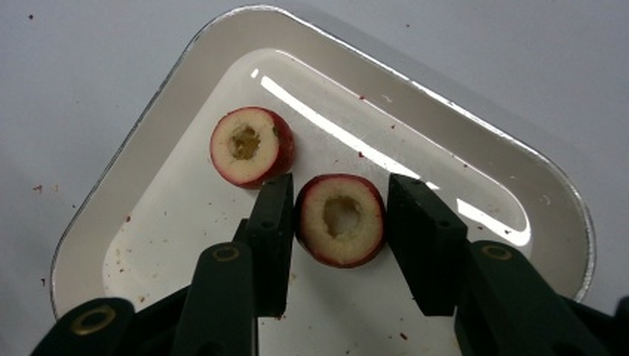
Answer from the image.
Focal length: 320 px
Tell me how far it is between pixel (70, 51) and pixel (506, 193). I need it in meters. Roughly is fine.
0.22 meters.
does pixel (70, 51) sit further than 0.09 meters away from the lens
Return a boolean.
True
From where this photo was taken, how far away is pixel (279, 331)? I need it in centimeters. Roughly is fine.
12 centimeters.
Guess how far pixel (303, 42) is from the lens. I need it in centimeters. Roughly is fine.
12 centimeters.
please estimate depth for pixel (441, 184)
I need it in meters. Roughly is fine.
0.11 meters.
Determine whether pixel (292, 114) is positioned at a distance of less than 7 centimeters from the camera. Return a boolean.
False
